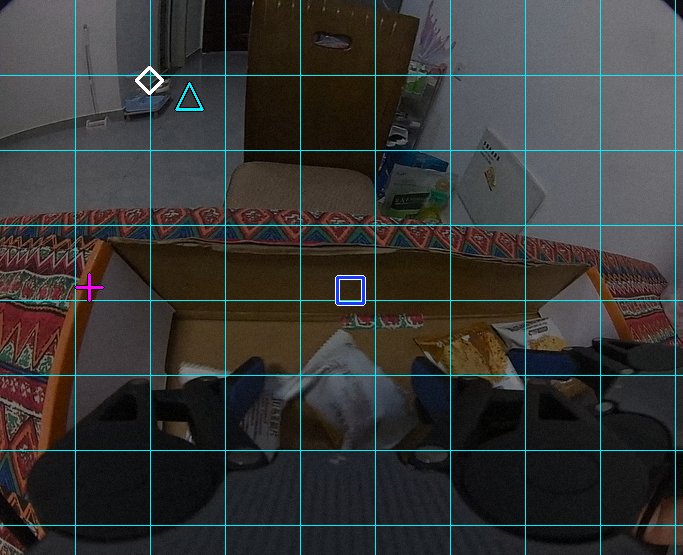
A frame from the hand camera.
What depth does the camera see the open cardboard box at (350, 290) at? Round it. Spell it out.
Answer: Eighteen centimetres.
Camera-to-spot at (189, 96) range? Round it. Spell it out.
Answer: Two hundred nine centimetres.
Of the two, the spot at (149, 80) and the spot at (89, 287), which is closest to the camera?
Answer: The spot at (89, 287).
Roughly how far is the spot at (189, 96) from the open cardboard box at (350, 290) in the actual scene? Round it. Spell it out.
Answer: Two hundred seventy-six centimetres.
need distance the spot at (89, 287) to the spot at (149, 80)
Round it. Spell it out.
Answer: Three hundred centimetres.
